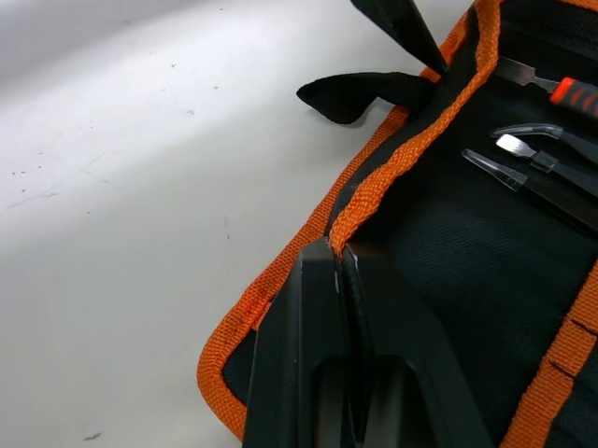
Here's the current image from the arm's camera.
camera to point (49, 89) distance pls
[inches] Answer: I'd estimate 7 inches.
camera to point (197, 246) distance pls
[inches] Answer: I'd estimate 6 inches.
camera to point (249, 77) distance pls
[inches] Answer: I'd estimate 7 inches.
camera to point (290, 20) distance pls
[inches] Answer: I'd estimate 7 inches.
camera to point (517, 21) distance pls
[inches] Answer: I'd estimate 6 inches.
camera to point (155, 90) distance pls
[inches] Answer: I'd estimate 7 inches.
